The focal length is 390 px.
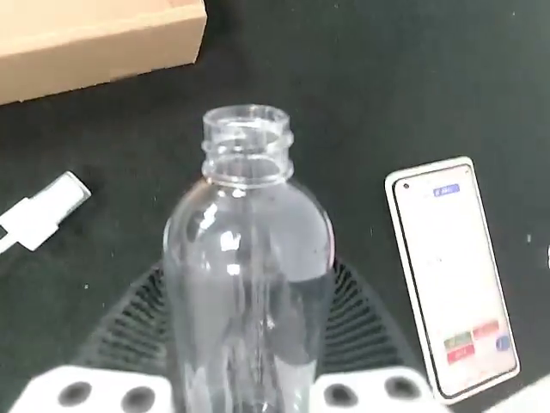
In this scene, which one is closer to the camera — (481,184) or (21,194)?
(21,194)

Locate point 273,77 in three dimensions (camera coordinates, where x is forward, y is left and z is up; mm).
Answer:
(262, 6, 88)

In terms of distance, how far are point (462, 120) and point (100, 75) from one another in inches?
9.99

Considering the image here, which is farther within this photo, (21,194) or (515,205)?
(515,205)

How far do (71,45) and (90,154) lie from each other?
0.07 meters

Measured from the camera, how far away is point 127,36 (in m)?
0.19

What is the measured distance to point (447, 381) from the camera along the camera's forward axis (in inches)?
10.75

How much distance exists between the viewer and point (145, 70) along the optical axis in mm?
238

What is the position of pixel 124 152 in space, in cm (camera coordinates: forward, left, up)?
(22.8, 9.3, 3.2)

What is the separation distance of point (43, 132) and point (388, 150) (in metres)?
0.22

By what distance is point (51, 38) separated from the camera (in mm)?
164

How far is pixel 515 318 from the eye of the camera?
0.965 ft

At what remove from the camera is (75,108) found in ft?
0.74

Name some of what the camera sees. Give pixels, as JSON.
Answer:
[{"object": "upright open-necked bottle", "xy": [245, 242]}]

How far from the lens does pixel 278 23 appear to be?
268 millimetres

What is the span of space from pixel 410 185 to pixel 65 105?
0.23m

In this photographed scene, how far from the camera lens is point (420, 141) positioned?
0.29 meters
